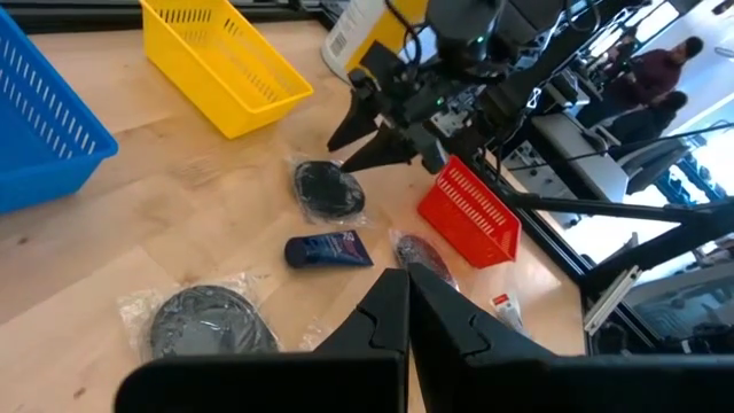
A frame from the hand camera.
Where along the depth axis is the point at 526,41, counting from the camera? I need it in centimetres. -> The point at 526,41 sits about 40.0 cm away.
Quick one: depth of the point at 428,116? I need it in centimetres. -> It's about 41.4 cm away.
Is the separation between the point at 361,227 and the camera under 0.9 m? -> yes
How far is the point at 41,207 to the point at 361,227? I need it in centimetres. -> About 28.3 cm, straight-line.
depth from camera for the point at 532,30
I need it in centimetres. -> The point at 532,30 sits about 40.1 cm away.
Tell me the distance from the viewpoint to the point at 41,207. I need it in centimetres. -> The depth is 24.8 cm.
